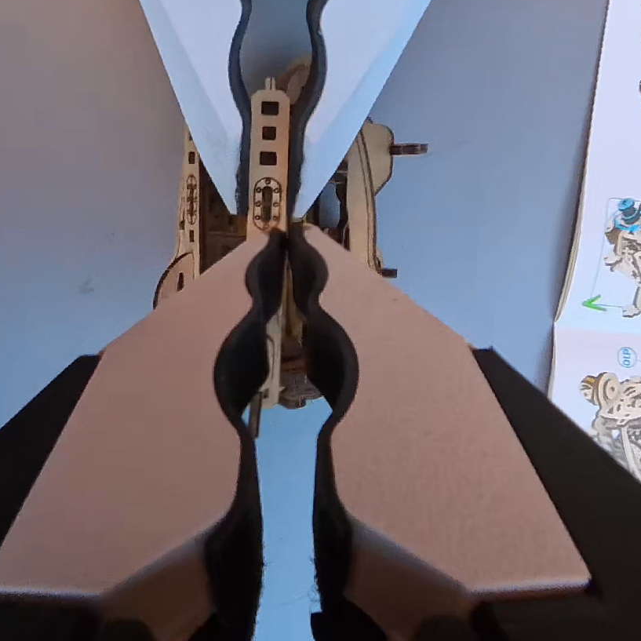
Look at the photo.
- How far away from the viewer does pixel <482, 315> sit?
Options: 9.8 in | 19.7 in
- 9.8 in
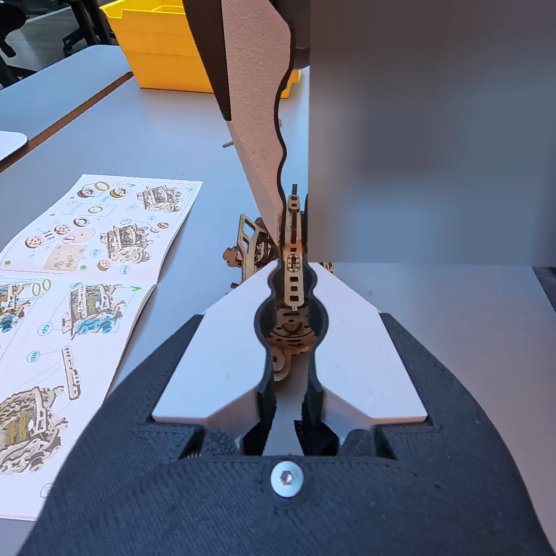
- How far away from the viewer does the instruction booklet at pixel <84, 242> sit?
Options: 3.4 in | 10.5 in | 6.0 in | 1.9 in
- 10.5 in
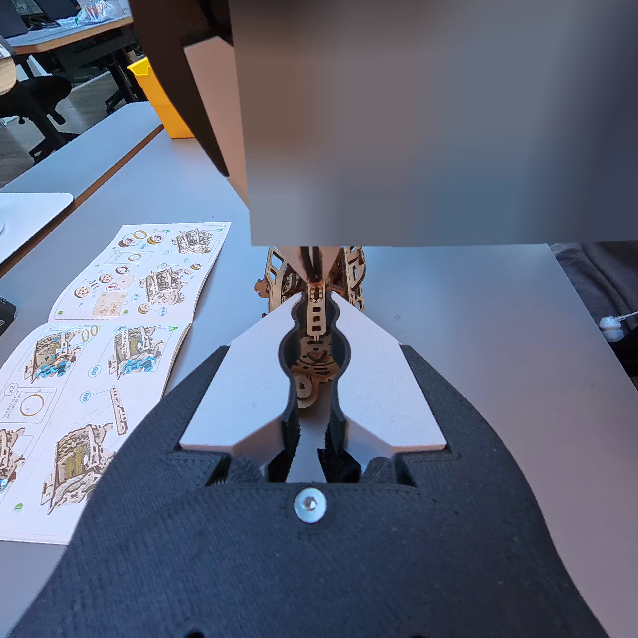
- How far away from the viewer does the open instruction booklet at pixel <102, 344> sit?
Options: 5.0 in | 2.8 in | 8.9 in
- 8.9 in
